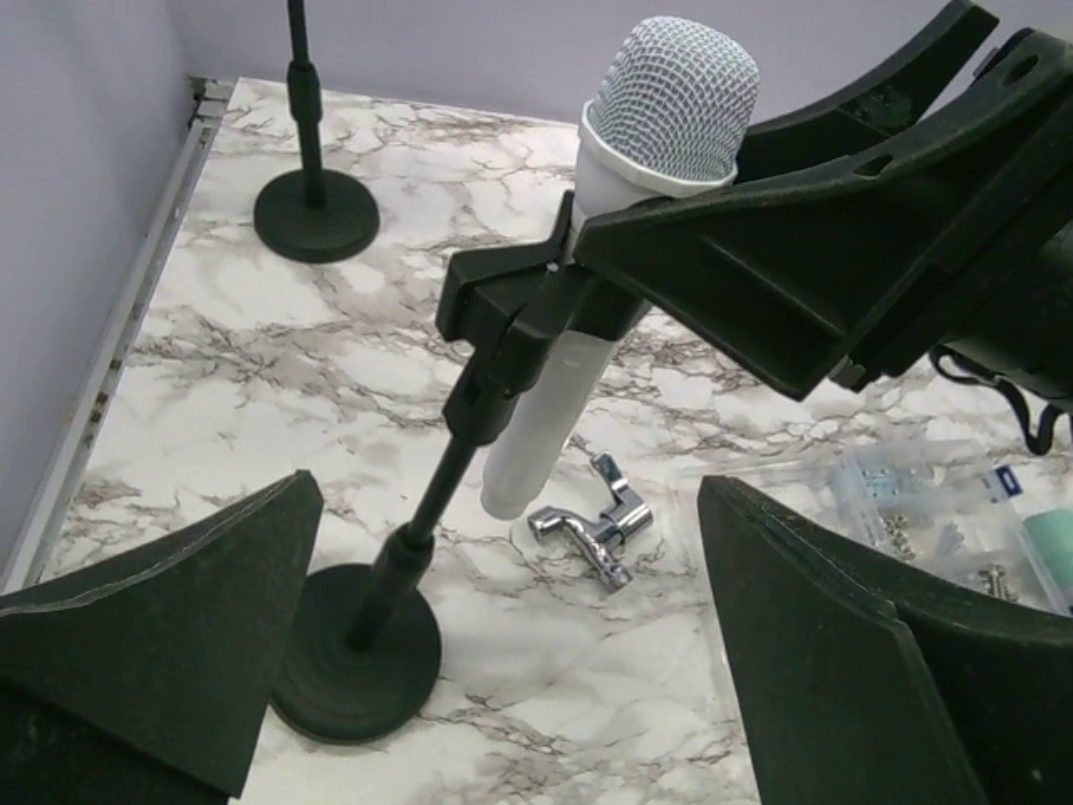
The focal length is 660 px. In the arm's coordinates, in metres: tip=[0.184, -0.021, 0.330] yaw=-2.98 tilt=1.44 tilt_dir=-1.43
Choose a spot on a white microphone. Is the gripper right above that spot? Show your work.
White microphone: at (664, 121)
Spot straight below the gripper: (446, 705)
Gap right in the image: about 0.033 m
Gap up in the image: about 0.093 m
Image right, in the arm's axes = (cos(yaw), sin(yaw)) = (cos(-2.98), sin(-2.98)) = (-0.987, -0.161)
Image up, in the arm's axes = (-sin(yaw), cos(yaw)) = (0.161, -0.987)
Move = gap right * image right + gap up * image up = 0.033 * (-0.987, -0.161) + 0.093 * (0.161, -0.987) = (-0.018, -0.097) m
New position = tip + move = (0.184, -0.021) + (-0.018, -0.097) = (0.166, -0.118) m
Length of the move = sqrt((-0.018)^2 + (-0.097)^2) = 0.099 m
Lined up (within 0.02 m)? 0.099 >= 0.02, so no
